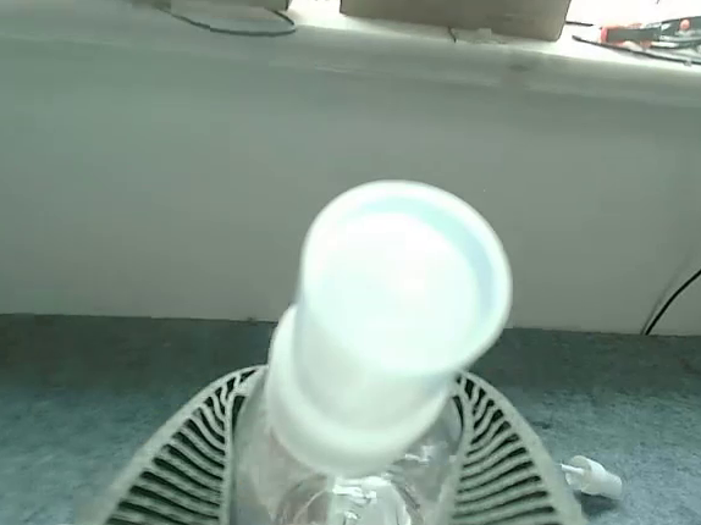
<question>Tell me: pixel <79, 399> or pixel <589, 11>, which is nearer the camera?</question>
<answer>Pixel <79, 399></answer>
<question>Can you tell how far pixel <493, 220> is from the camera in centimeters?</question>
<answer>50.7 centimetres</answer>
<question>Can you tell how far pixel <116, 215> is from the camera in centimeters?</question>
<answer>48.0 centimetres</answer>
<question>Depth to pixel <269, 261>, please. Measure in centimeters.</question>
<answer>51.1 centimetres</answer>
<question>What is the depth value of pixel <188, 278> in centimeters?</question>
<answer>51.4 centimetres</answer>
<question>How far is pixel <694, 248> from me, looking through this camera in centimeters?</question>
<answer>53.9 centimetres</answer>
